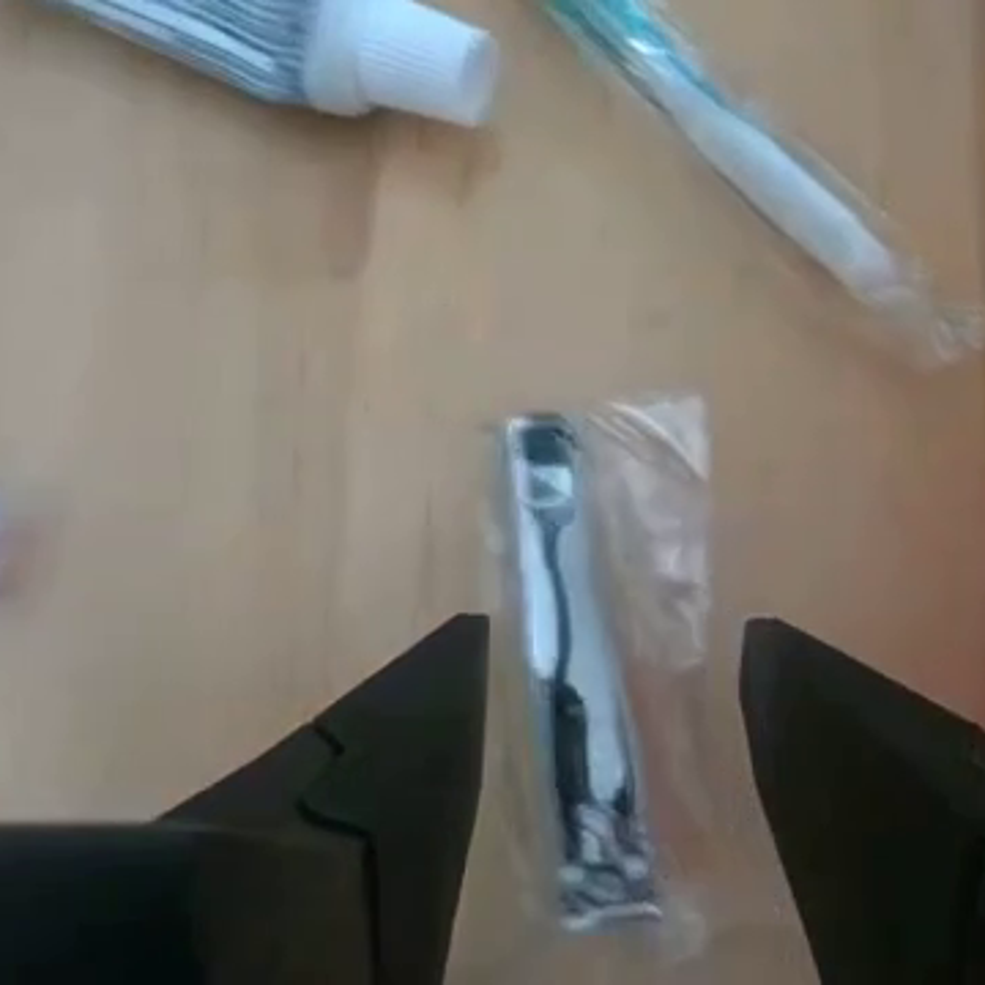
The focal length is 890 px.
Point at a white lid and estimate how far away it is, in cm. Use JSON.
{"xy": [425, 56], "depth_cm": 14.3}
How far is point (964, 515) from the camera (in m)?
0.15
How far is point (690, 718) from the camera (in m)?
0.14
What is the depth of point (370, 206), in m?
0.15
